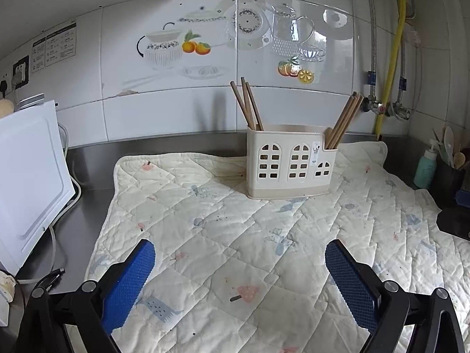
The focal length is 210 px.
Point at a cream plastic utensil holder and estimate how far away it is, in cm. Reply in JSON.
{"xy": [288, 159], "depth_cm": 40.5}
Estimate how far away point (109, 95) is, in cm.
40.7
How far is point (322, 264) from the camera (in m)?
0.28
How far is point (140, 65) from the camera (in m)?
0.39
